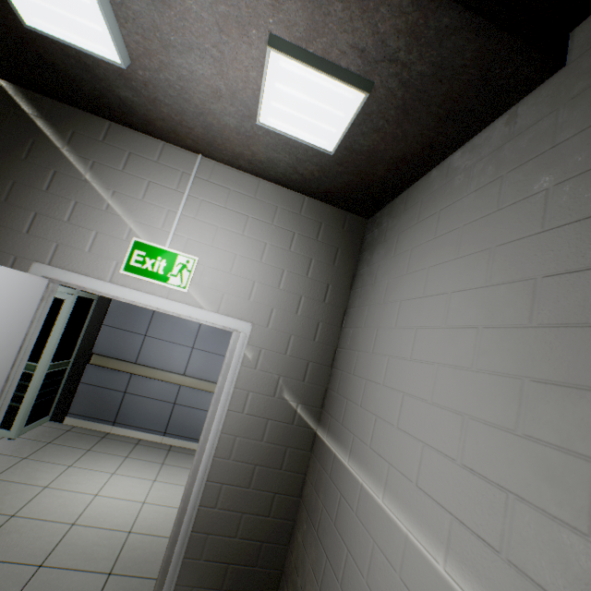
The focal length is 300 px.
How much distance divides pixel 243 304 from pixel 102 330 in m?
3.91

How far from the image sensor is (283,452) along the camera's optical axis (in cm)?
226

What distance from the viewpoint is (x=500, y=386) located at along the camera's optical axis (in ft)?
3.21

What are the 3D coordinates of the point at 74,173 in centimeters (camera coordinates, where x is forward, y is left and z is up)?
(215, 161, 89)

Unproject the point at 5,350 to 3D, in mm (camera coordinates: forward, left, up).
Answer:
(1828, 1797, -340)

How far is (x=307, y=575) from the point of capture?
5.92ft

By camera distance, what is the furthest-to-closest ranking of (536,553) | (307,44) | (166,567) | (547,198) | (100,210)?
(100,210) > (166,567) > (307,44) > (547,198) > (536,553)

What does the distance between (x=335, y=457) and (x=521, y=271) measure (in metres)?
1.53

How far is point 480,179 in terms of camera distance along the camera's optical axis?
1.38 m

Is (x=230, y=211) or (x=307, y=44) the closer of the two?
(x=307, y=44)

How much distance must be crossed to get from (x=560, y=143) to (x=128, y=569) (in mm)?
3863

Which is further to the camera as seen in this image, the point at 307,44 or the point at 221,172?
the point at 221,172

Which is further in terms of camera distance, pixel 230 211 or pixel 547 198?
pixel 230 211

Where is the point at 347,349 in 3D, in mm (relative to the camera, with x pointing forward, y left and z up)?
(2242, -396, -410)

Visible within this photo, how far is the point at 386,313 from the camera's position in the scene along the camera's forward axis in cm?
185

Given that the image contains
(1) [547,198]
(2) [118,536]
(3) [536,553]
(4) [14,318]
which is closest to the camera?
(3) [536,553]

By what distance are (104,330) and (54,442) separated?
171 cm

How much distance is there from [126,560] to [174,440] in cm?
258

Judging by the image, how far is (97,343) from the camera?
4.92 metres

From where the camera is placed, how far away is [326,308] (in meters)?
2.47

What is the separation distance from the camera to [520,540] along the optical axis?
0.79 m

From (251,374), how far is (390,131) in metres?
1.86

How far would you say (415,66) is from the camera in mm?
1260
